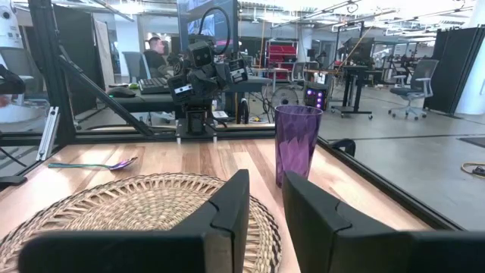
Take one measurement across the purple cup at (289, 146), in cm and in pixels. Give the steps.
Actual span ≈ 7.2 cm
Opposite edges: (276, 146), (314, 146)
Apparent span = 314 - 276 = 38 px
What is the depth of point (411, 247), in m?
0.036
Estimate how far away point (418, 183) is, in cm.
224.9
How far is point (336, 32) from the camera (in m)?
5.515
